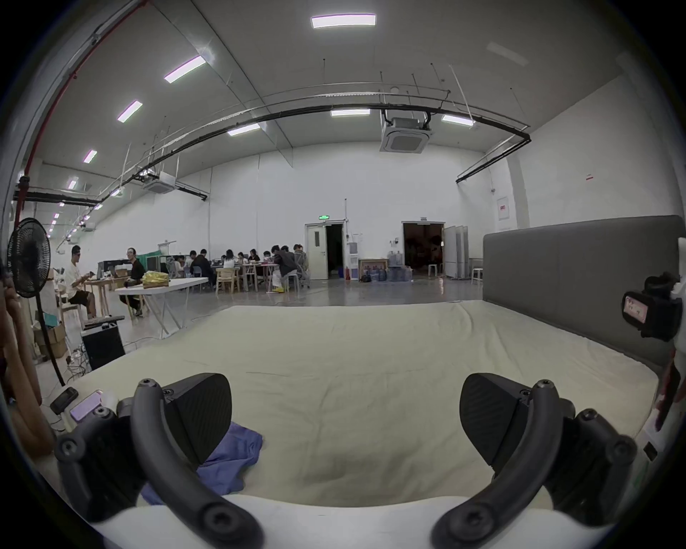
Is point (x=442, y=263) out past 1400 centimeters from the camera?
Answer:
Nope.
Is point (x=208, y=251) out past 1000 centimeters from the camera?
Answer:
Nope.
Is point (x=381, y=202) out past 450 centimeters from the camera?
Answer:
Yep.
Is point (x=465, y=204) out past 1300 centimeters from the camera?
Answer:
Nope.
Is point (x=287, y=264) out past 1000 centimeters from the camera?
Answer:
Nope.
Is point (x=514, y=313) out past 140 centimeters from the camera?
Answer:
Nope.
